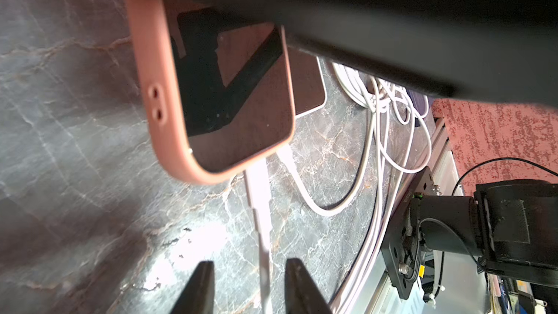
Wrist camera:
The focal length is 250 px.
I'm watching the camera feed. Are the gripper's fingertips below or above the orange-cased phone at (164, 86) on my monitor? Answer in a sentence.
In the camera image, the gripper's fingertips are below the orange-cased phone at (164, 86).
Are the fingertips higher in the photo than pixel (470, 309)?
Yes.
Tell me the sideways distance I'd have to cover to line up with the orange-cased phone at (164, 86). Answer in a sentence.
The arm's lateral step to align the jaws with the orange-cased phone at (164, 86) is 1.8 cm to the left.
